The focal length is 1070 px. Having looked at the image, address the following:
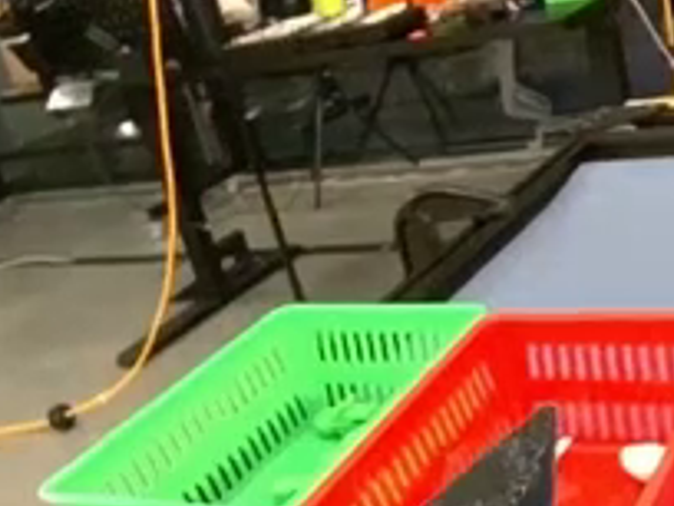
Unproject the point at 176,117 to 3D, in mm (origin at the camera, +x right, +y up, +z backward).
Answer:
(-341, 305, -2558)

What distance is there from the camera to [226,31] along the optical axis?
2.431m

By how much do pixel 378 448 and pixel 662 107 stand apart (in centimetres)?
56.0

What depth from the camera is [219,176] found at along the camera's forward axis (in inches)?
140.55

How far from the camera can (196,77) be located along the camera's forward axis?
241.0 centimetres

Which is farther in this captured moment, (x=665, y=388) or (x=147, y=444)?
(x=147, y=444)

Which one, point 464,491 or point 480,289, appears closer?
point 464,491

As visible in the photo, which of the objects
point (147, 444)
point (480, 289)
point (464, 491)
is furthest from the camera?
point (480, 289)

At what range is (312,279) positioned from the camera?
122.32 inches

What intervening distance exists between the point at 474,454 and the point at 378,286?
2.496 m

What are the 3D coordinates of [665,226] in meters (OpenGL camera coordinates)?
(0.199, 0.016, -0.628)

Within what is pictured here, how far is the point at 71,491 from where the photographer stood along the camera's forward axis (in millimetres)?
415

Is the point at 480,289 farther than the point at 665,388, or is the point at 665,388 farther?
the point at 480,289

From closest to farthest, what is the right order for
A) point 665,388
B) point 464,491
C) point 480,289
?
point 464,491, point 665,388, point 480,289

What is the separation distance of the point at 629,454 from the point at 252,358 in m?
0.177

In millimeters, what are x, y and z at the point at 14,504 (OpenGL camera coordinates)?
(-627, -508, -2357)

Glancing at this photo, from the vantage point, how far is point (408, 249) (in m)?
0.716

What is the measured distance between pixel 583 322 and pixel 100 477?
0.624ft

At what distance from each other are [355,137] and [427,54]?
174.6 centimetres

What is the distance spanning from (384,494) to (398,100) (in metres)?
3.475

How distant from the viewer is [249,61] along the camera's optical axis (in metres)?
2.322

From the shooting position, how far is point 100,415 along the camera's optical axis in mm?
2668

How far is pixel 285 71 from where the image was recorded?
229.1 centimetres
